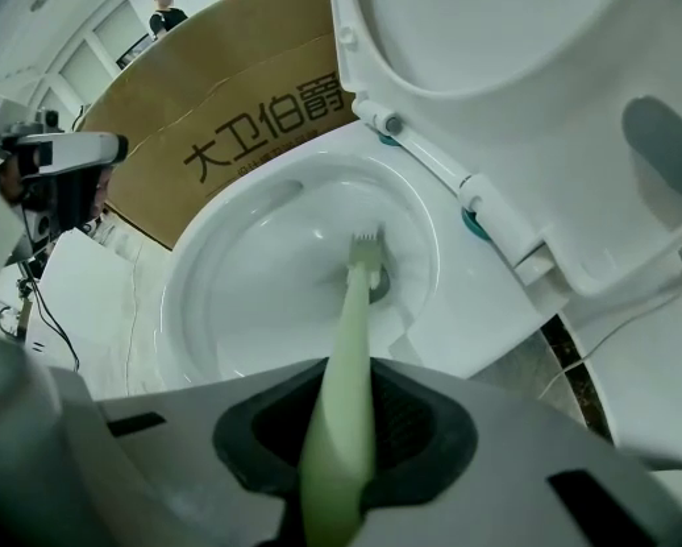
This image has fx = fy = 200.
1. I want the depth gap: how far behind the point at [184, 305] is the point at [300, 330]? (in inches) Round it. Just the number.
3
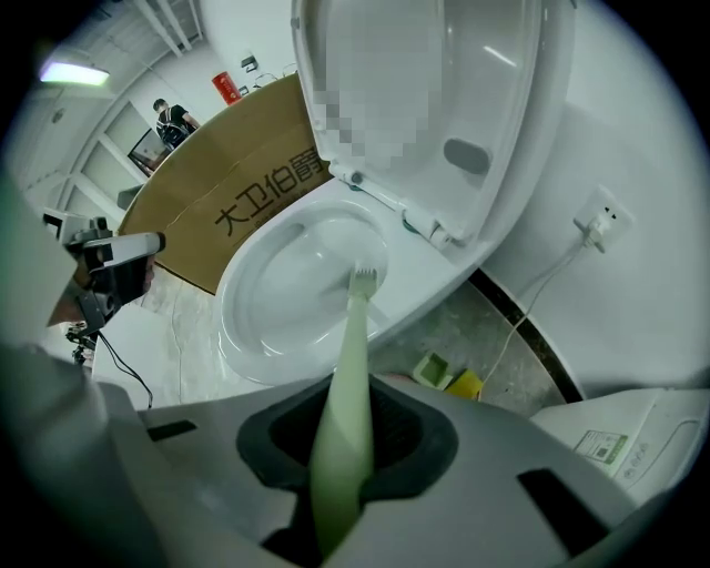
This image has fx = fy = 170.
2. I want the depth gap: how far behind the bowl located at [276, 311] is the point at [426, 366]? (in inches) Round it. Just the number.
3
